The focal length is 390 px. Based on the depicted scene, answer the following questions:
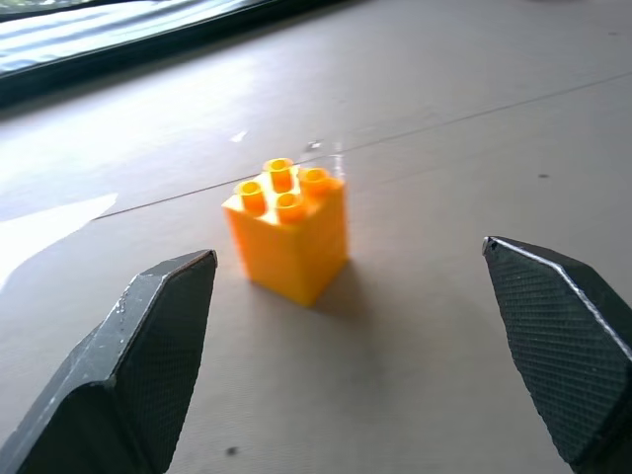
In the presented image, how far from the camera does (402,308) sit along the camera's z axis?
141 mm

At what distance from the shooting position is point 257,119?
0.275 metres

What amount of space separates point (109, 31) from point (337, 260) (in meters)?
0.361

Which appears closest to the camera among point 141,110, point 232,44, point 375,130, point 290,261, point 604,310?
point 604,310

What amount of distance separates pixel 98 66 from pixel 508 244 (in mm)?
385

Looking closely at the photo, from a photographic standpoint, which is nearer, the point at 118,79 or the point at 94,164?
the point at 94,164

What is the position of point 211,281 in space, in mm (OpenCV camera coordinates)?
(-27, 11, 102)

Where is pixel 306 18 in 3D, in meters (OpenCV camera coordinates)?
(-0.011, -0.244, 0.427)

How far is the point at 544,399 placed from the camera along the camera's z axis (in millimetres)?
76

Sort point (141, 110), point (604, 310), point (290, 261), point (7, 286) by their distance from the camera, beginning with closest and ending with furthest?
point (604, 310) < point (290, 261) < point (7, 286) < point (141, 110)

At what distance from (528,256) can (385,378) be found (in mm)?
61

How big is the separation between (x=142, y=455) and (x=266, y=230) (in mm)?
81

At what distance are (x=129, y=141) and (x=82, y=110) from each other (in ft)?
0.264

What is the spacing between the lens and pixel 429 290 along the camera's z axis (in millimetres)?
146

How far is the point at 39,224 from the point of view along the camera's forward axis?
20.3cm

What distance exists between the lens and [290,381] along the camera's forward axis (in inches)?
4.85

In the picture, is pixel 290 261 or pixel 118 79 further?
pixel 118 79

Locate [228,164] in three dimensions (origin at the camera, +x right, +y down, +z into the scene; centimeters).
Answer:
(-5.3, -4.5, 23.3)

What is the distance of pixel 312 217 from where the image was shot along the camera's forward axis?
131 mm

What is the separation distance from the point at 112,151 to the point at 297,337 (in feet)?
0.661

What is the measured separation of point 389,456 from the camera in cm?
10.4

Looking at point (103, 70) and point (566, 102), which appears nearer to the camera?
point (566, 102)

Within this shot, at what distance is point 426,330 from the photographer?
132 mm
